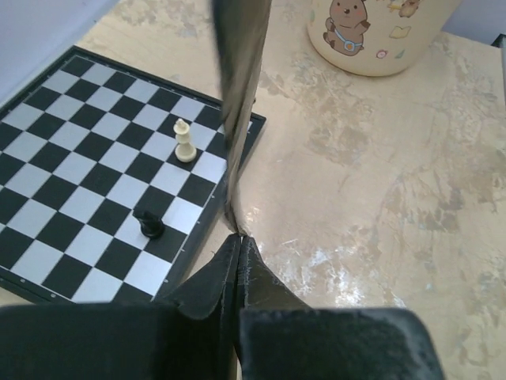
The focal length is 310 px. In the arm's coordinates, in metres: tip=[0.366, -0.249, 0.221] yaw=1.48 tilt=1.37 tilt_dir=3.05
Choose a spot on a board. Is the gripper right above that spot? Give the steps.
Board: pixel (88, 142)
Going straight down, the gripper lands at: (240, 311)
Error right in the picture ≈ -0.194 m
Error up in the picture ≈ 0.192 m
Picture right, in the arm's axes = (cos(yaw), sin(yaw)) = (cos(1.48), sin(1.48)) = (0.091, 0.996)
Picture up, in the arm's axes = (-sin(yaw), cos(yaw)) = (-0.996, 0.091)
Move = error right * picture right + error up * picture up = -0.194 * (0.091, 0.996) + 0.192 * (-0.996, 0.091) = (-0.209, -0.176) m
Target = tip + move = (0.366, -0.249) + (-0.209, -0.176) = (0.157, -0.425) m
Distance to move = sqrt((-0.209)^2 + (-0.176)^2) = 0.273 m
Lined up (within 0.02 m)? 0.273 >= 0.02, so no
